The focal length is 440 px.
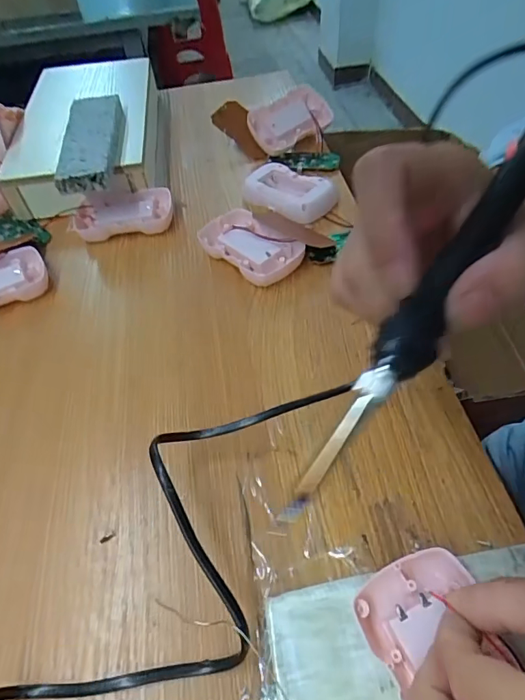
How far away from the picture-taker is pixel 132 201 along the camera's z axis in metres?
0.425

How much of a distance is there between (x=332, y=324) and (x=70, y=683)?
257 millimetres

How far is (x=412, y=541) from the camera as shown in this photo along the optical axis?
222mm

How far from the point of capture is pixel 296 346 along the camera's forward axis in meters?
0.320

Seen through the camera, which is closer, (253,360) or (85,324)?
(253,360)

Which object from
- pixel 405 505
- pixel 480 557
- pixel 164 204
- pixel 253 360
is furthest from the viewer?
pixel 164 204

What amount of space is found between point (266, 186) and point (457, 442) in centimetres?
28.7

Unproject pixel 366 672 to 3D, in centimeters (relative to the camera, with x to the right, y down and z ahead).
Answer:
(4.4, 13.8, 18.4)

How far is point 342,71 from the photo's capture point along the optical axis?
2275 millimetres

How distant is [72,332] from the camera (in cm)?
34.4

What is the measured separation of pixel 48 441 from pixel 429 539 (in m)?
0.235

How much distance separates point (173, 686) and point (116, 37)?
958 mm

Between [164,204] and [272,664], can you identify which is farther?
[164,204]

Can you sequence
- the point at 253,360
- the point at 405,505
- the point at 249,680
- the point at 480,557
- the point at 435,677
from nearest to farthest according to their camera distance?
1. the point at 435,677
2. the point at 249,680
3. the point at 480,557
4. the point at 405,505
5. the point at 253,360

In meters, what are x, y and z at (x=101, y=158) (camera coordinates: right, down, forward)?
(-0.138, -0.164, 0.389)

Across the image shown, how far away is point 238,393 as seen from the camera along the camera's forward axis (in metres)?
0.295

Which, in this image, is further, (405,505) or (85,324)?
(85,324)

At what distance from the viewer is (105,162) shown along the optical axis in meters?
0.388

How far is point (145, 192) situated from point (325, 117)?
221 millimetres

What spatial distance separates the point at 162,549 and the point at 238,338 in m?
0.158

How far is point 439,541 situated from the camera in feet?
0.724

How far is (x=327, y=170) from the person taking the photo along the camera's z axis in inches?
18.22

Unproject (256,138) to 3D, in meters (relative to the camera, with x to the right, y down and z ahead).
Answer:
(-0.006, -0.222, 0.478)
